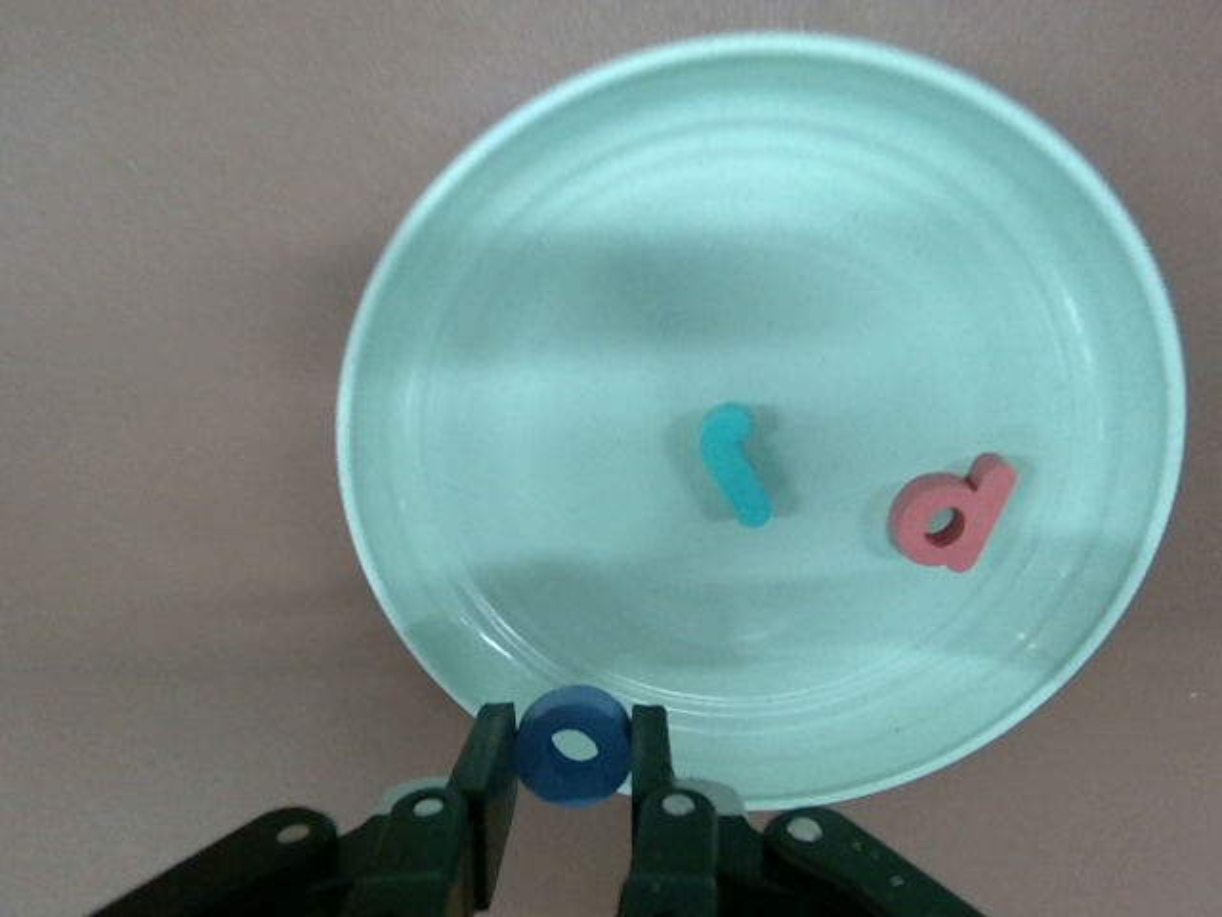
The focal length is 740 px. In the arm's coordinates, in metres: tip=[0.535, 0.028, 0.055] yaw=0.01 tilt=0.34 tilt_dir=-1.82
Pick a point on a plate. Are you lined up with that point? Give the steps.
Plate: pixel (821, 234)
Spot straight below the gripper: (570, 746)
Error right in the picture ≈ 0.055 m
Error up in the picture ≈ 0.102 m
Picture right, in the arm's axes = (cos(yaw), sin(yaw)) = (cos(0.01), sin(0.01)) = (1.000, 0.010)
Picture up, in the arm's axes = (-sin(yaw), cos(yaw)) = (-0.010, 1.000)
Move = error right × picture right + error up × picture up = 0.055 × (1.000, 0.010) + 0.102 × (-0.010, 1.000) = (0.054, 0.103) m
Target = tip + move = (0.535, 0.028) + (0.054, 0.103) = (0.589, 0.131) m
Length of the move = √(0.054² + 0.103²) = 0.116 m
Lined up (within 0.02 m)? 0.116 ≥ 0.02, so no
